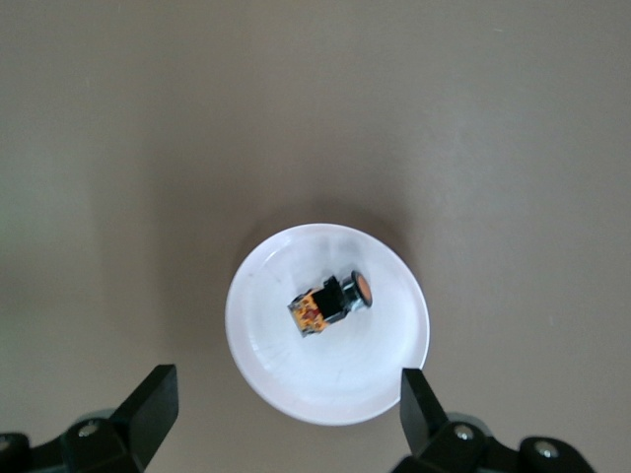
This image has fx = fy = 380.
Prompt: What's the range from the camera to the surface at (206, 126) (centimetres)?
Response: 36.5

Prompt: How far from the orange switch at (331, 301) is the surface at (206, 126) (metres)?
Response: 0.204

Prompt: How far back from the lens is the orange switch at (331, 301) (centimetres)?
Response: 32.2

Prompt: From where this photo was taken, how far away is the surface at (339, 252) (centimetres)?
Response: 34.4

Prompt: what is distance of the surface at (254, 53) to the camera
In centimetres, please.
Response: 34.7

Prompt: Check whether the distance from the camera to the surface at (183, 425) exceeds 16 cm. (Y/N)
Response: Y

